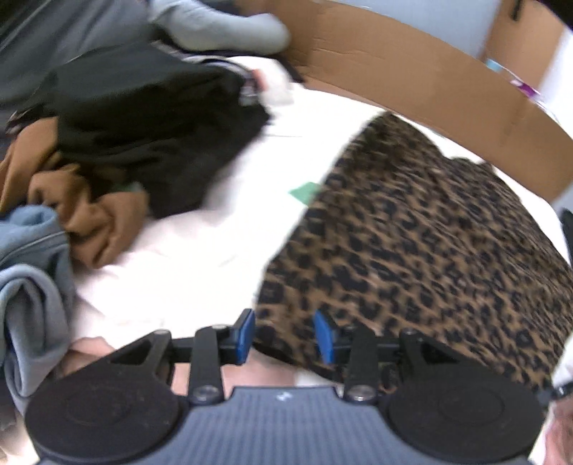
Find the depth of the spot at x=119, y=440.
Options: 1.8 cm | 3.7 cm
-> 3.7 cm
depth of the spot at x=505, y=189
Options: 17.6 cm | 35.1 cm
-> 35.1 cm
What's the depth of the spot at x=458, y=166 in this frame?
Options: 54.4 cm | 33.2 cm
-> 33.2 cm
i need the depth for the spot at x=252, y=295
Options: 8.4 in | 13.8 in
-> 8.4 in
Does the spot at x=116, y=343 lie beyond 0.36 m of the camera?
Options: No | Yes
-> No
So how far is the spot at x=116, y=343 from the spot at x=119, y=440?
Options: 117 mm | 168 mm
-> 168 mm
